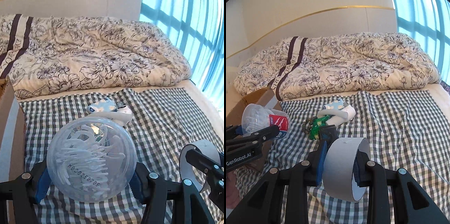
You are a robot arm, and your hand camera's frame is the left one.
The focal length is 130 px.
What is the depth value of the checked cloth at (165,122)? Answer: 38.8 centimetres
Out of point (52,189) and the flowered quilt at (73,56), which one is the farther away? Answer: the flowered quilt at (73,56)
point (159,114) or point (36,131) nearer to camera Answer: point (36,131)
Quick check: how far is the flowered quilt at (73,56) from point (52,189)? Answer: 47.4 centimetres
